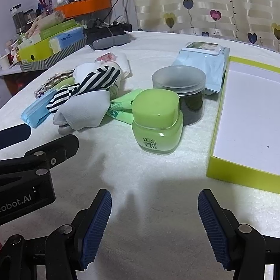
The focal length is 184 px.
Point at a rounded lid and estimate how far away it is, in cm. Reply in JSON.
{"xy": [157, 126], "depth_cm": 17.9}
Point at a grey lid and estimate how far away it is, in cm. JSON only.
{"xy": [180, 88], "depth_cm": 19.8}
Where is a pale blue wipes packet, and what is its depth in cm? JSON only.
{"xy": [202, 58], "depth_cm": 25.0}
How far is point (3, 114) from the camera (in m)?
0.336
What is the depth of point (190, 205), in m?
0.165
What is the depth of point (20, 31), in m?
0.736
